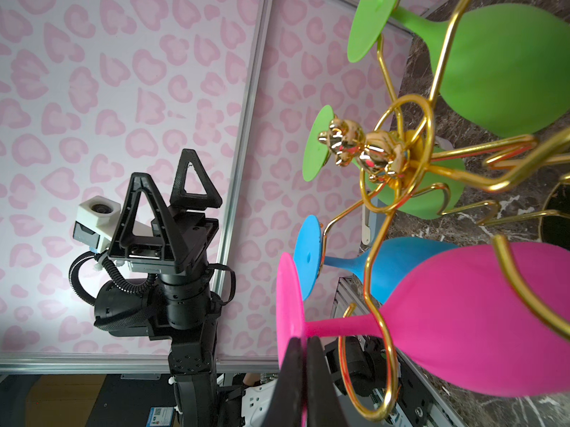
Q1. Under 50 inches from the camera, the spot at (54, 33)?
A. No
B. Yes
A1. B. Yes

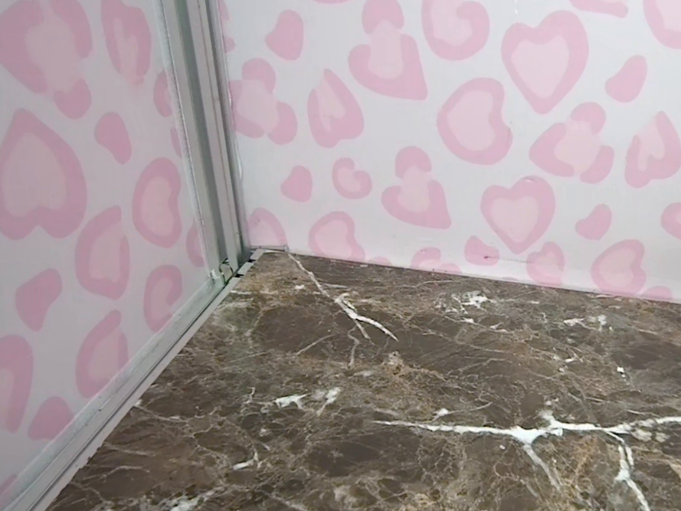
Q2. Under 20 inches from the camera, the spot at (502, 489)?
A. No
B. Yes
A2. B. Yes

